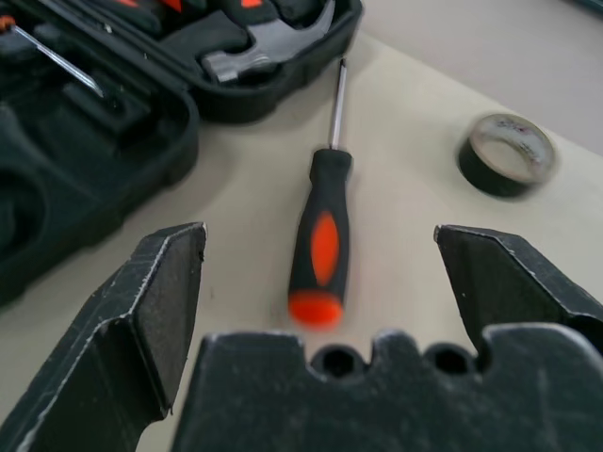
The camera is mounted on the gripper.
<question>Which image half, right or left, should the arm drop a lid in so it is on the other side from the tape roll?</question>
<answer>Left.</answer>
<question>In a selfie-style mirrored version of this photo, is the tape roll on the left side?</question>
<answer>Yes.</answer>
